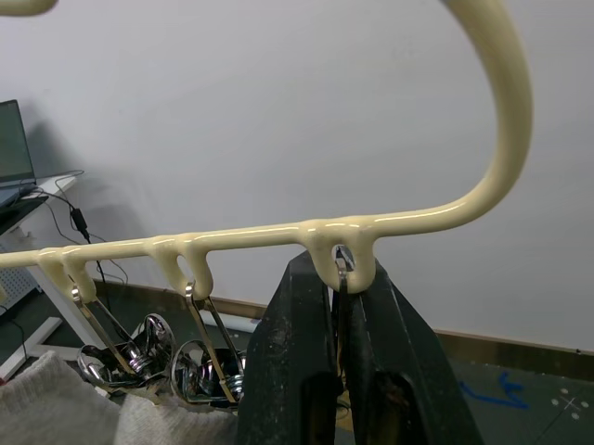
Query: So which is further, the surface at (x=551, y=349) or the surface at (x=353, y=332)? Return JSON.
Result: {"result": "surface at (x=551, y=349)"}
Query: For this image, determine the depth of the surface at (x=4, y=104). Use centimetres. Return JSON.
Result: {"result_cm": 92.2}
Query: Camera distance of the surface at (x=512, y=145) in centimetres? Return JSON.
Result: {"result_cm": 6.5}
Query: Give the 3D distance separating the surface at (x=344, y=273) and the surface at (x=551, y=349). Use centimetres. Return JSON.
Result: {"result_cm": 104.1}
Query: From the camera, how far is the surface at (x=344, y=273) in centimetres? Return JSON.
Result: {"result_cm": 7.6}
